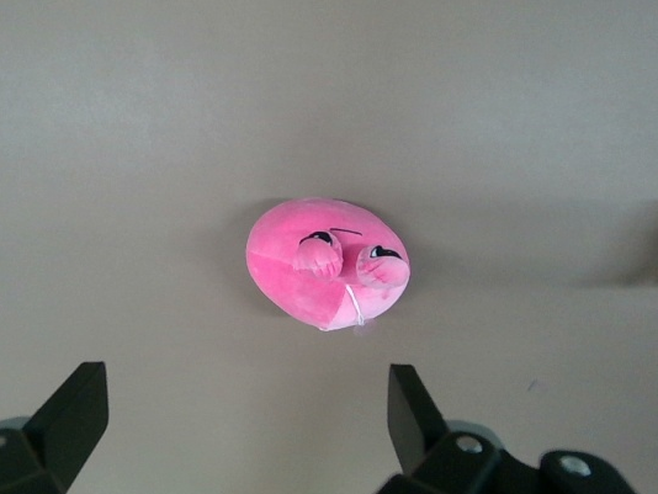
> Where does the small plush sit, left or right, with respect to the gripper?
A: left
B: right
B
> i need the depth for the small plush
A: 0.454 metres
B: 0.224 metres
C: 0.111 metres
A
